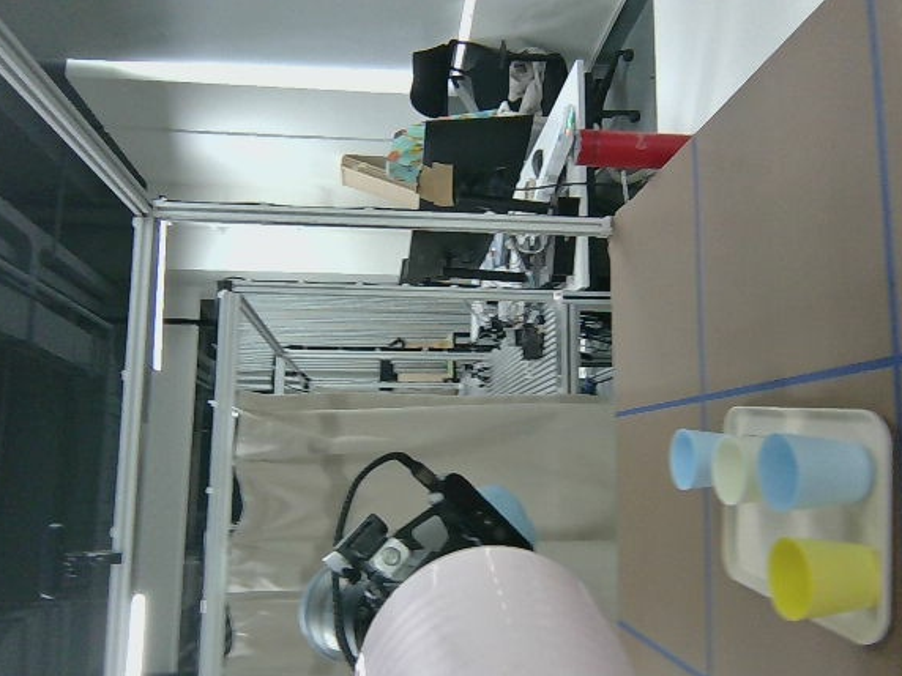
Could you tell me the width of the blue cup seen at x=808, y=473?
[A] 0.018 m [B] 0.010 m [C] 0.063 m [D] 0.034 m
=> C
